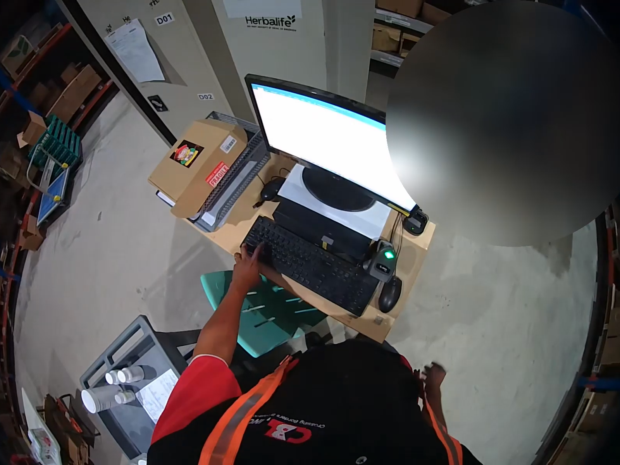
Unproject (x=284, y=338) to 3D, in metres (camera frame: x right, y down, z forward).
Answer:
(-0.087, 0.371, 0.774)

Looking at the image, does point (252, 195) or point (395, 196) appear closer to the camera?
point (395, 196)

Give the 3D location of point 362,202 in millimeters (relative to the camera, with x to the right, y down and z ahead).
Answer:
(159, -89, 703)

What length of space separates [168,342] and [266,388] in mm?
620

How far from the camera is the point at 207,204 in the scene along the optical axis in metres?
0.673

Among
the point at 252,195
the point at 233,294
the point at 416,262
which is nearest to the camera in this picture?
the point at 233,294

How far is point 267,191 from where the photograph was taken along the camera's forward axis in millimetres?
792

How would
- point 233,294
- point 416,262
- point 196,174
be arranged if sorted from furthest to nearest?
point 416,262 > point 196,174 > point 233,294

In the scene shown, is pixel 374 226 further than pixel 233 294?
Yes

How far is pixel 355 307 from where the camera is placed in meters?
0.678

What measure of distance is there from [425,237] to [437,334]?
0.951 metres

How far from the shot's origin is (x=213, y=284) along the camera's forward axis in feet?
2.218

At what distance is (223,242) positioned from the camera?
760mm

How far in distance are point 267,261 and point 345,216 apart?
0.894 feet

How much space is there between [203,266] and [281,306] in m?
0.823

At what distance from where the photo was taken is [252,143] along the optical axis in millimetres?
719

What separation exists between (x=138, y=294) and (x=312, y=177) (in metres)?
1.614

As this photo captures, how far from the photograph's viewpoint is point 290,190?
0.719 meters

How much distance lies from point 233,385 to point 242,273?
1.109 feet

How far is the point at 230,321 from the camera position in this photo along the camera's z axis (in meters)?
0.474

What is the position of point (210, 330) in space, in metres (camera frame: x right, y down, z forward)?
(-0.203, 0.204, 0.433)

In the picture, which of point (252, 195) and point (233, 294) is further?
point (252, 195)

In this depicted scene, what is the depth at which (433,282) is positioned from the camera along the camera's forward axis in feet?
4.508
